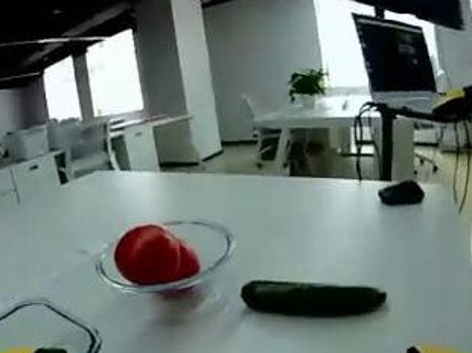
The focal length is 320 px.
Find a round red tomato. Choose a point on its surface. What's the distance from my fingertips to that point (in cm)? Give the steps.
Where the fingertips would meet: at (219, 319), depth ~ 12.4 cm
Round red tomato: at (148, 251), depth ~ 30.7 cm
Ahead = object depth - fingertip depth = 30.7 - 12.4 = 18.3 cm
Right of the fingertips ~ -7.3 cm
Down from the fingertips ~ 0.5 cm
Total distance = sqrt(ahead**2 + right**2 + down**2) = sqrt(18.3**2 + (-7.3)**2 + 0.5**2) = 19.7 cm
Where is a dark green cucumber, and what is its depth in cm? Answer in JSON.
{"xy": [277, 297], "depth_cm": 32.3}
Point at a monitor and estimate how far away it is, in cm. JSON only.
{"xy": [395, 49], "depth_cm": 74.1}
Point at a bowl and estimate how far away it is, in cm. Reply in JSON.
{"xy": [206, 236], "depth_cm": 41.6}
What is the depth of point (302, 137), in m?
2.381
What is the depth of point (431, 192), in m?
0.572
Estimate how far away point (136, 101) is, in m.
5.106
